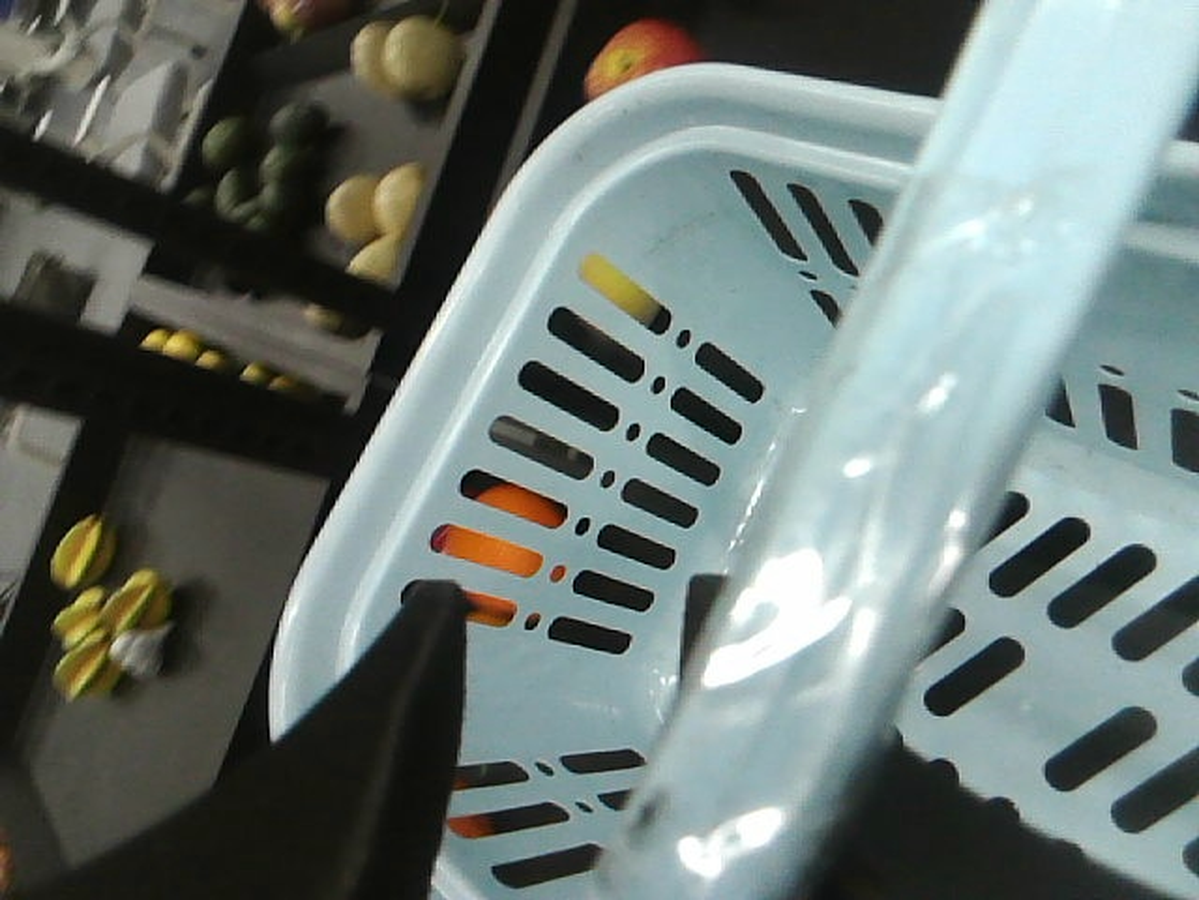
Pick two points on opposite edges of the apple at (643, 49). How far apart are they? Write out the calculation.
Actual size ≈ 7.8 cm
Endpoints: (588, 69), (689, 33)
Apparent size = √((689 − 588)² + (69 − 33)²) = 107 px
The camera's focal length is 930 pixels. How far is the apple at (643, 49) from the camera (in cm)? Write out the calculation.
Depth = focal length × actual size ÷ apparent size = 930 × 7.8 ÷ 107 = 67.8 cm
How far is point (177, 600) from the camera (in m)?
1.135
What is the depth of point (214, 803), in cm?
7.0
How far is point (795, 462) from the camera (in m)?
0.076
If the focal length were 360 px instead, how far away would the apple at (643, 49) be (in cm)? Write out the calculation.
Depth = focal length × actual size ÷ apparent size = 360 × 7.8 ÷ 107 = 26.2 cm
